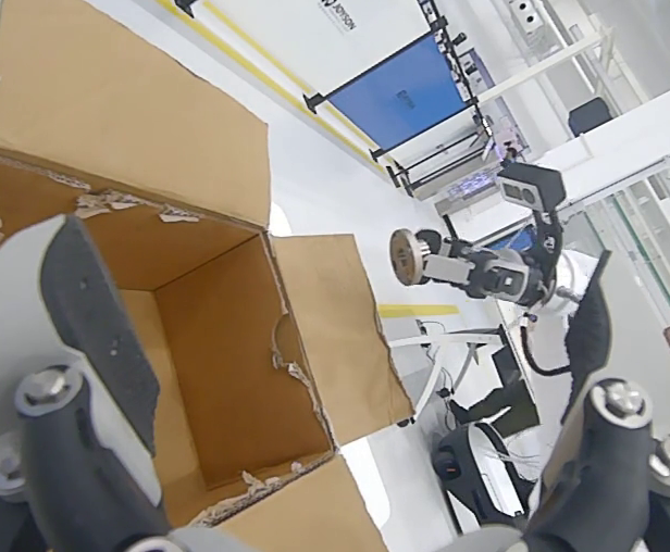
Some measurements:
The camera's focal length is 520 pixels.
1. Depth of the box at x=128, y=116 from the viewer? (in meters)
Close to 0.381 m.
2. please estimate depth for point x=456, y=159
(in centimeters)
It's roughly 551.4 cm from the lens.
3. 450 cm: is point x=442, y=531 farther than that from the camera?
nope
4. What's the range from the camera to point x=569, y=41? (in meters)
The depth is 6.572 m.
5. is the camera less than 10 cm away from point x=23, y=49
nope
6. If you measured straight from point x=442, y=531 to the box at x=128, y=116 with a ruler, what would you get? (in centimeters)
About 268.9 cm apart.
